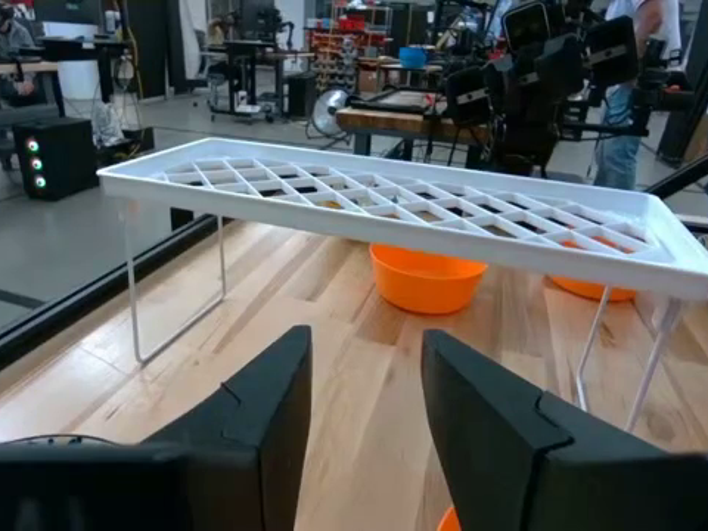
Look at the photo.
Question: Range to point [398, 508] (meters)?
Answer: 0.273 meters

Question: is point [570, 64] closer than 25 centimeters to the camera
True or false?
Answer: False

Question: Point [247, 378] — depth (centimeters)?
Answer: 7.6 centimeters

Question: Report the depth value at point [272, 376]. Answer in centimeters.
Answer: 7.7 centimeters

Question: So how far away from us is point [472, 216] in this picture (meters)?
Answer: 0.300 meters

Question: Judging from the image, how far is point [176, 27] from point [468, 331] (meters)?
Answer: 4.485 meters

